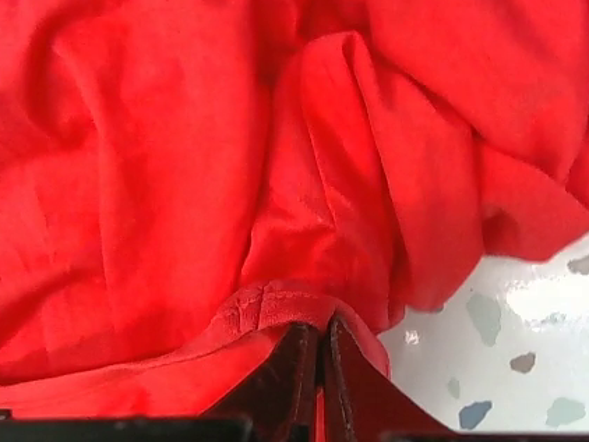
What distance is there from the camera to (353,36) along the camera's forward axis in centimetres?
17.4

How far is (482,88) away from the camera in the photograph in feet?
0.54

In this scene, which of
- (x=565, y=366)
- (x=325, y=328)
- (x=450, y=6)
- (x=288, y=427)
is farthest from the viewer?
(x=565, y=366)

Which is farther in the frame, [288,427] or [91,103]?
[91,103]

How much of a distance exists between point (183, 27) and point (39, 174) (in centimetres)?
9.9

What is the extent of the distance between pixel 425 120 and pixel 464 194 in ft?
0.09

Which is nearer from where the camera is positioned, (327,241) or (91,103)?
(327,241)

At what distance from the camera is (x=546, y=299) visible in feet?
0.67

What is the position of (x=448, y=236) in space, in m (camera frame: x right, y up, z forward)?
(0.050, -0.005, 0.176)

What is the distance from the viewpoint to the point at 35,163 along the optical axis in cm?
23.7

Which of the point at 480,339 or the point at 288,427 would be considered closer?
the point at 288,427

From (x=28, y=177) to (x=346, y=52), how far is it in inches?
5.82

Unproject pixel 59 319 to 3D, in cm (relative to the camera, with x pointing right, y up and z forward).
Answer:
(-10.5, -4.5, 24.9)

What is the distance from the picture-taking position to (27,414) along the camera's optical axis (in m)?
0.25

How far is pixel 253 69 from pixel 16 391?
0.19 meters

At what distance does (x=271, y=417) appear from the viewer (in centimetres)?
7.7

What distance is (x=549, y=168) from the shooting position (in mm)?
167

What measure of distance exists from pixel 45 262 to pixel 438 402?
0.583 ft

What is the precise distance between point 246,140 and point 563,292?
13.0cm

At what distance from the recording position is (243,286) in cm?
19.5

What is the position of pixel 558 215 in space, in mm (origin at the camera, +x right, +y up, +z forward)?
(83, 2, 167)

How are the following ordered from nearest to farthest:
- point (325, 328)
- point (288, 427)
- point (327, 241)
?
1. point (288, 427)
2. point (325, 328)
3. point (327, 241)

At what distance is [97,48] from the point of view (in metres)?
0.20
